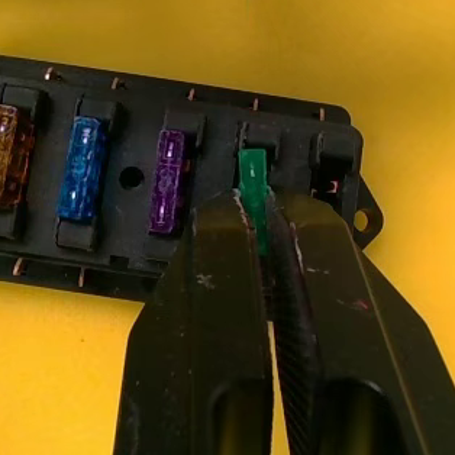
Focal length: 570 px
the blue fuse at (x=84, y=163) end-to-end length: 0.02 meters
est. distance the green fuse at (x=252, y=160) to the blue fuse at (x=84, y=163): 0.03 meters
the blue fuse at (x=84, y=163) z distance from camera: 0.12 meters
